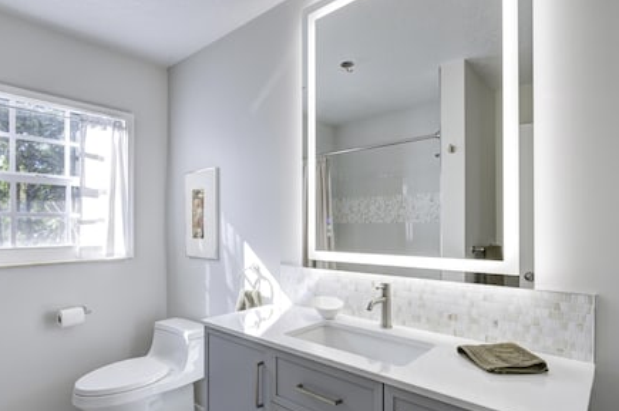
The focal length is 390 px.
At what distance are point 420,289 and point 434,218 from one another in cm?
29

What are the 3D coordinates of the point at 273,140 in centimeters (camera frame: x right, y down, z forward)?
(-21, -36, 217)

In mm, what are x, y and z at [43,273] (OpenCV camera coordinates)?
(-1627, 418, 2204)

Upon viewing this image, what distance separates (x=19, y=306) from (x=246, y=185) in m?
1.51

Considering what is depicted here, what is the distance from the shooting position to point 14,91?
2131 mm

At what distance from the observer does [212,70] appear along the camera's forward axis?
2566 millimetres

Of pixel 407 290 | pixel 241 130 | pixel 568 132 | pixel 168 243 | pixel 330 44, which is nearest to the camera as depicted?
pixel 568 132

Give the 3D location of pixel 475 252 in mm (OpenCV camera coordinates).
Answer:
(605, 178, 1463)

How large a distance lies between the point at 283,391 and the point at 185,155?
1.92 metres

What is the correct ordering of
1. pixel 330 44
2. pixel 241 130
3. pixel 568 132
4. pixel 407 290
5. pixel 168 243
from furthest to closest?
1. pixel 168 243
2. pixel 241 130
3. pixel 330 44
4. pixel 407 290
5. pixel 568 132

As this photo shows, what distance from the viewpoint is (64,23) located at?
228 centimetres

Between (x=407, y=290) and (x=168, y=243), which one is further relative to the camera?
(x=168, y=243)

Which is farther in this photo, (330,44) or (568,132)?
(330,44)

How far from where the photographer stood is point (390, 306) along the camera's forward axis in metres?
1.60

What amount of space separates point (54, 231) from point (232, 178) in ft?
3.85

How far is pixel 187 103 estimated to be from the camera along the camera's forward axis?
2751mm

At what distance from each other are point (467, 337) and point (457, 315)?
9 centimetres

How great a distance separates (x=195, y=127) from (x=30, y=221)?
3.90 feet

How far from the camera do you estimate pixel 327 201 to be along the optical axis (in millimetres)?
1937

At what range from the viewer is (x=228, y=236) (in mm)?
2389

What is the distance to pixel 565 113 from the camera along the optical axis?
4.34 ft

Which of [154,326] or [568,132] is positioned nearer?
[568,132]

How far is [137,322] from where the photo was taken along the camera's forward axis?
262 cm
